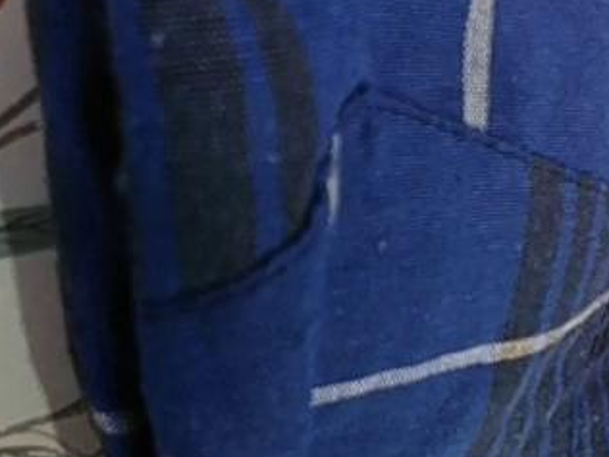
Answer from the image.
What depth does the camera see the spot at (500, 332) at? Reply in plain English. About 10.2 cm.
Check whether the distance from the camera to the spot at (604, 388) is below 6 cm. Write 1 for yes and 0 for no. 0
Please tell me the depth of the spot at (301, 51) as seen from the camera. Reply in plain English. 6.5 cm or so.
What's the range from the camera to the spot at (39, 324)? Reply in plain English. Roughly 7.2 cm.
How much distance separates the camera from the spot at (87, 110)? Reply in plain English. The depth is 5.9 cm.
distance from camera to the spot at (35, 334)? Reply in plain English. It's about 7.2 cm away.
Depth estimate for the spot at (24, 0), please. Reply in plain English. I'd estimate 6.4 cm.
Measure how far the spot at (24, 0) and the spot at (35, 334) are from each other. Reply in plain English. Around 3.8 cm.
